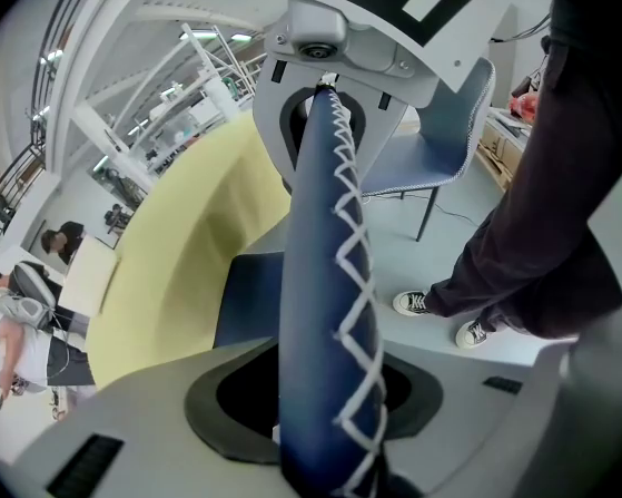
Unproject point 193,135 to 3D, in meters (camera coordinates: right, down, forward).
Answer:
(-1.374, -1.337, 1.514)

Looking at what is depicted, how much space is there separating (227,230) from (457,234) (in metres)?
1.12

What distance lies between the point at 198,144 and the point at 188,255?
0.91 m

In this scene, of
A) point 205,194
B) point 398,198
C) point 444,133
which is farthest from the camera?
point 398,198

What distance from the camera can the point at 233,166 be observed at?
329mm

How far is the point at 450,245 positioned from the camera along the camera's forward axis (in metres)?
0.78

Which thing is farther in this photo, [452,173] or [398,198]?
[398,198]

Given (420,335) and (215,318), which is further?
(420,335)

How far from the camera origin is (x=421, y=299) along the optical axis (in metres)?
0.67

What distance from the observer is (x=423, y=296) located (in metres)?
0.67

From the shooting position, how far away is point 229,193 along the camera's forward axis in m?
0.31

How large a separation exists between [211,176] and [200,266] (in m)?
0.23

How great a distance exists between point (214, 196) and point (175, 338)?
244 mm

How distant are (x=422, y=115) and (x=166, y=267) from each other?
3.211ft

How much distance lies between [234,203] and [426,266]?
905 millimetres

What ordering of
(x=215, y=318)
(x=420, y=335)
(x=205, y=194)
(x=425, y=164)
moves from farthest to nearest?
(x=420, y=335) > (x=425, y=164) > (x=205, y=194) > (x=215, y=318)

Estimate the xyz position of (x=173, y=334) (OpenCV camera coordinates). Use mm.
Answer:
(-192, 119, 179)

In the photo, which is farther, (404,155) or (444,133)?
(404,155)

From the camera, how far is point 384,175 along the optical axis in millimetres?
587

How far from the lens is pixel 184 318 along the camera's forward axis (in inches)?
7.87

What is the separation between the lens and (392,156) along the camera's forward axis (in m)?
0.62

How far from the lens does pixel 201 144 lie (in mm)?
701

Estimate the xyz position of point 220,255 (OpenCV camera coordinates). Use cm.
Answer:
(-16.2, 1.1, 28.0)
